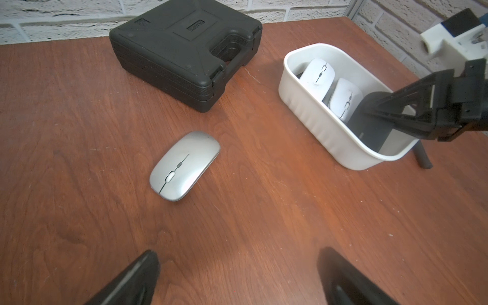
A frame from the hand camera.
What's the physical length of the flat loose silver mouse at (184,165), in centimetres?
Approximately 10.7 cm.
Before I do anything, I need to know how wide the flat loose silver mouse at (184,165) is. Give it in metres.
Somewhere near 0.056 m.
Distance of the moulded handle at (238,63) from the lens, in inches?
The depth is 12.8 in.
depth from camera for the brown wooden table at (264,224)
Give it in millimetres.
Depth: 238 mm.
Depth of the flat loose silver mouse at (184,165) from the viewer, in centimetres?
23.2 cm from the camera.
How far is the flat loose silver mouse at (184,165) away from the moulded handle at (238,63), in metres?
Estimated: 0.212 m.
